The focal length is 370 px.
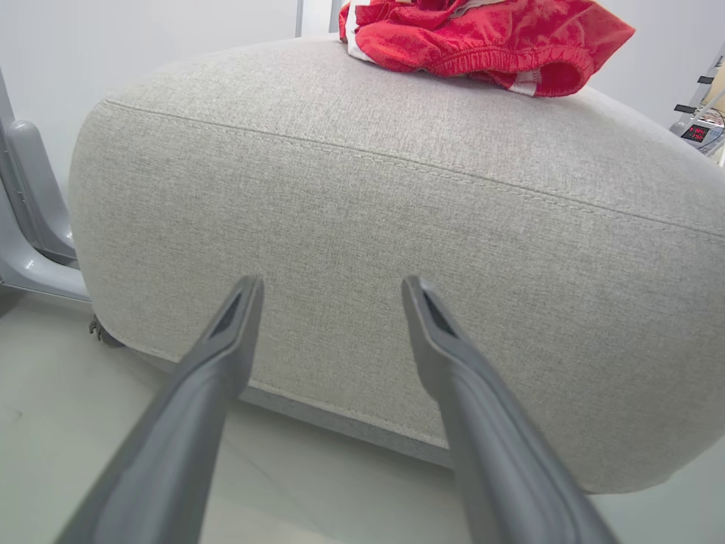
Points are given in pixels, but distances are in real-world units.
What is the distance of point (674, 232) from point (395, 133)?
168 mm

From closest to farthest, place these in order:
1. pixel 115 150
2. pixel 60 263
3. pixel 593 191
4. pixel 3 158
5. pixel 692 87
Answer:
pixel 593 191 → pixel 115 150 → pixel 3 158 → pixel 60 263 → pixel 692 87

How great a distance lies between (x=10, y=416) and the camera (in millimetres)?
372

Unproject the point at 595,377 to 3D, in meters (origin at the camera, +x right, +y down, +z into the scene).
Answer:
(0.144, 0.065, 0.235)

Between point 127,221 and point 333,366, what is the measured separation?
0.612 feet

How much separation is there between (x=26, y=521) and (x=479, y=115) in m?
0.509

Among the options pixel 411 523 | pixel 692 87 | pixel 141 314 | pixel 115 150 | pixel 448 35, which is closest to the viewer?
pixel 115 150

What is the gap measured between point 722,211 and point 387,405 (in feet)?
0.821

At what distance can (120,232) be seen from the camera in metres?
0.267

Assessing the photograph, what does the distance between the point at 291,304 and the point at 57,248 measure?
453mm

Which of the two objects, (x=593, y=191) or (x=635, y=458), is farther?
(x=635, y=458)

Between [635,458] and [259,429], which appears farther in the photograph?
[259,429]

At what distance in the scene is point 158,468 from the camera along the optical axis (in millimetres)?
60

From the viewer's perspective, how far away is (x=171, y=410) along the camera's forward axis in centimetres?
6.9

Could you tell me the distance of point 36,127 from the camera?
43.7cm

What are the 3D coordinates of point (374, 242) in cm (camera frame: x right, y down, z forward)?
(0.7, -1.8, 22.6)

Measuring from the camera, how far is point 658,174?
0.749 feet

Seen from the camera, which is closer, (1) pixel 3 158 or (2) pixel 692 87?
(1) pixel 3 158

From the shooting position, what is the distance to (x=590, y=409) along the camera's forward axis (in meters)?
0.248

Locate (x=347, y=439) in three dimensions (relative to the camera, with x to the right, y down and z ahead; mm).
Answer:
(-17, 189, 421)

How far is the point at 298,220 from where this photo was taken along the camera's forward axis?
231 mm

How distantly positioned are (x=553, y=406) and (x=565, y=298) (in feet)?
0.274

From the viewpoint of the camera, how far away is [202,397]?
0.074m
